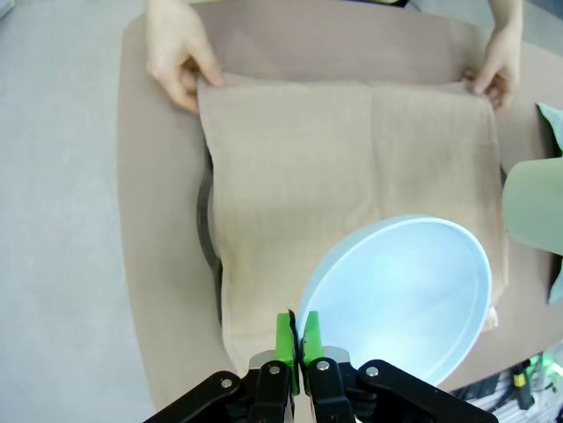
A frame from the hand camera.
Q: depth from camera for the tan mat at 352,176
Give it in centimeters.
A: 38.5 centimetres
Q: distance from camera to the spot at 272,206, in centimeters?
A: 36.9 centimetres
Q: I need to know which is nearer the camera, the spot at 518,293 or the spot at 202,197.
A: the spot at 202,197
